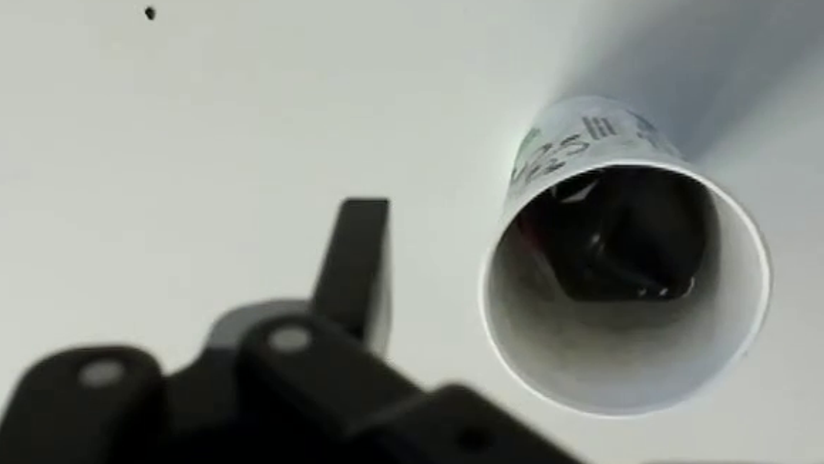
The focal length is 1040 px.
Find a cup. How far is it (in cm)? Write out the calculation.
Position in the image: (612, 357)
Opposite edges: (514, 375), (698, 171)
Span in pixels = sqrt((698 - 514)^2 + (375 - 171)^2) = 275 px
True span ≈ 9.6 cm
Distance from the camera = focal length * true span / span in pixels = 1040 * 9.6 / 275 = 36.3 cm
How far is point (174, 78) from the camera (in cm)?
41.5
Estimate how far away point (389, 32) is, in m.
0.409
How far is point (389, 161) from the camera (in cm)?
42.5
